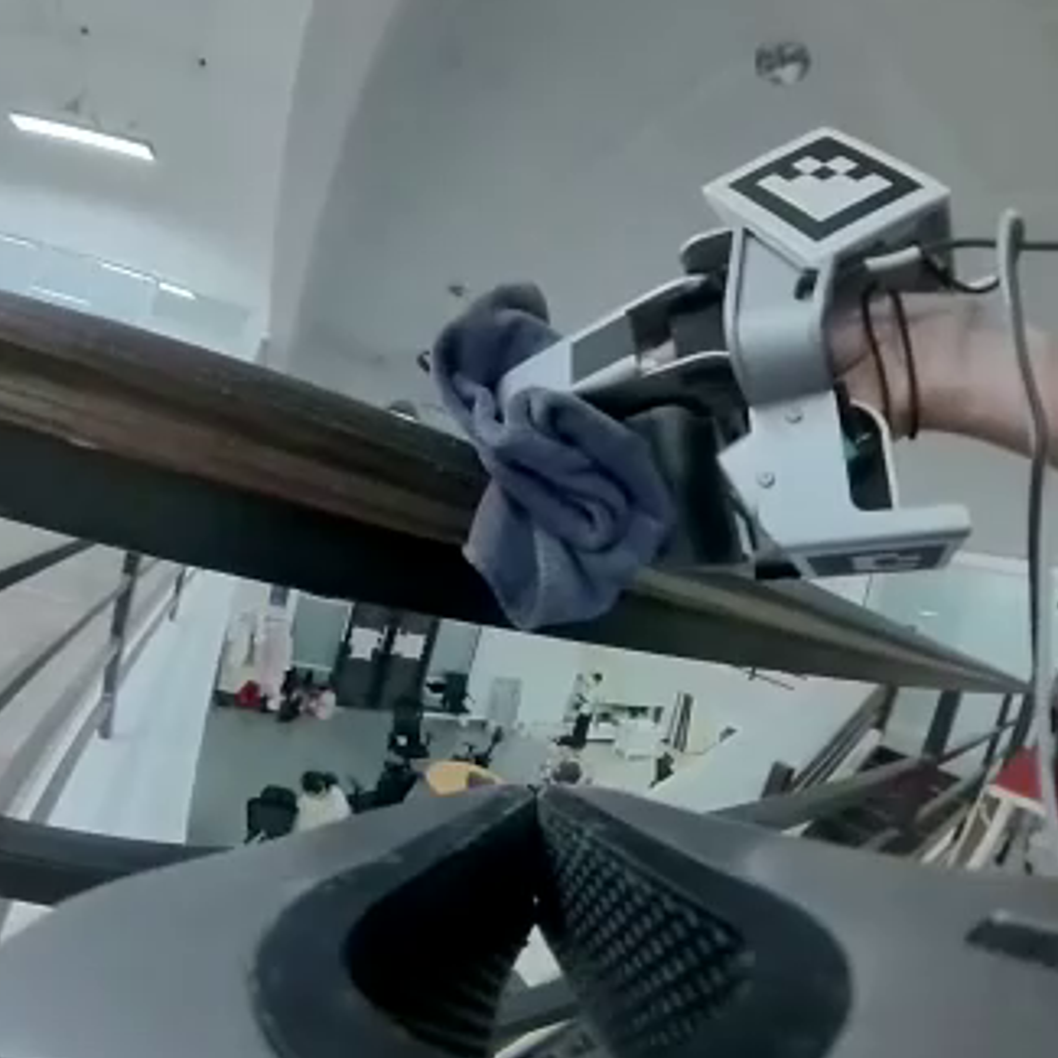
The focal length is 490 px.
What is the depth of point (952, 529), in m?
0.12
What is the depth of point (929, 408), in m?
0.15
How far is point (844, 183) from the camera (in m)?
0.14
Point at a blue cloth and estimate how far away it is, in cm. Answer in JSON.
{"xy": [574, 515], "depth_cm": 20.2}
